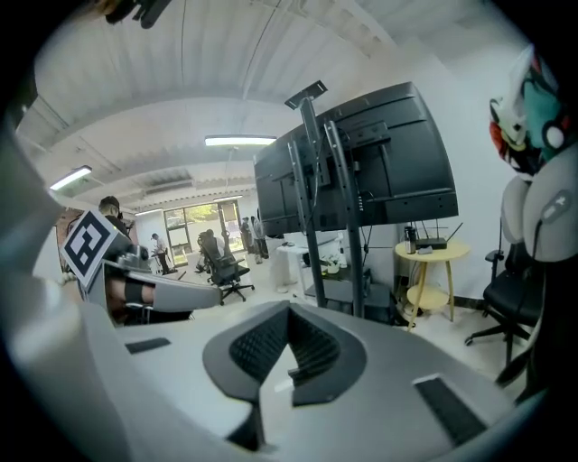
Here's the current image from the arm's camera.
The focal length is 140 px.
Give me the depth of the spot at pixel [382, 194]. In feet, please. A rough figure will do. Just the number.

2

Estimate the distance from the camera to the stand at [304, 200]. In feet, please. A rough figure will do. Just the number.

2

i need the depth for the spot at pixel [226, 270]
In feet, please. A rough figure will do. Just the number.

7

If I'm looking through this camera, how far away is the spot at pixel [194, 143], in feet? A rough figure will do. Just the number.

7

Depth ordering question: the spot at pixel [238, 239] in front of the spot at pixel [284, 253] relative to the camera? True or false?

false

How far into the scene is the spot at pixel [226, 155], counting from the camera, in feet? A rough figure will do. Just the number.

9

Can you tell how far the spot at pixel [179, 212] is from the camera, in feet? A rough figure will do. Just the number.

14

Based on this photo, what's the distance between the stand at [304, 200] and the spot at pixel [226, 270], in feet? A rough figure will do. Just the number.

6

